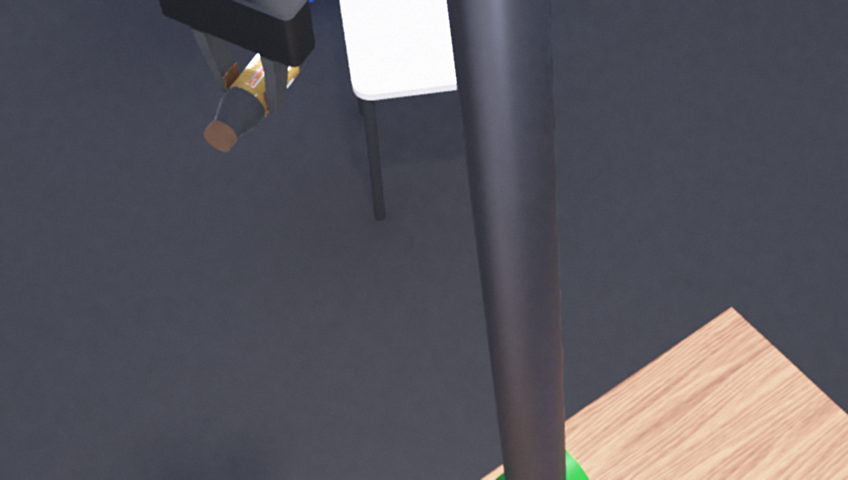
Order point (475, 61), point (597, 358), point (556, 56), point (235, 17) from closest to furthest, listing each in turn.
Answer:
point (475, 61), point (235, 17), point (597, 358), point (556, 56)

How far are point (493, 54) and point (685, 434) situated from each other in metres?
0.724

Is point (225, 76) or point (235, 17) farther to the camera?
point (225, 76)

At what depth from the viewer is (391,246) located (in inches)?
96.58

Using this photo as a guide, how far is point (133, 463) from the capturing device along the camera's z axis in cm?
212.0

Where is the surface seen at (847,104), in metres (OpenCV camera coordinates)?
(1.167, -0.373, 2.703)

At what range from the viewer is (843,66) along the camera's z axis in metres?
2.793

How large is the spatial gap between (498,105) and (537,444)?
0.358m

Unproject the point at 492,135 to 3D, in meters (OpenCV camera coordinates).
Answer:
(0.040, -0.061, 0.574)

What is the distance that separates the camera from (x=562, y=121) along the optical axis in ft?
8.841

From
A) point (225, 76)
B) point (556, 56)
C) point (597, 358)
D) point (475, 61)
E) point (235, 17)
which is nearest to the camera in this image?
point (475, 61)

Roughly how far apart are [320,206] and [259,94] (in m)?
1.584

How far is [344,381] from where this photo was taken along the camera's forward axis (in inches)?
87.66

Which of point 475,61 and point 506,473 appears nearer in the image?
point 475,61

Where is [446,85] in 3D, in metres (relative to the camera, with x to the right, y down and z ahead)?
(0.049, -0.339, 2.150)

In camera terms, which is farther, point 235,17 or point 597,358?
point 597,358

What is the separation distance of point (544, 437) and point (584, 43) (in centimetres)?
223.5

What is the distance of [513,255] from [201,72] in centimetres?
237.2

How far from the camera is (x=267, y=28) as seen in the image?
845mm

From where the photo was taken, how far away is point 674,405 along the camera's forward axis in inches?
45.09

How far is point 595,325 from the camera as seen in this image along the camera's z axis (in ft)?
7.536

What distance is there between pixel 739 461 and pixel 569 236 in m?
1.379

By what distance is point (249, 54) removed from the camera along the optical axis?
289.4 cm
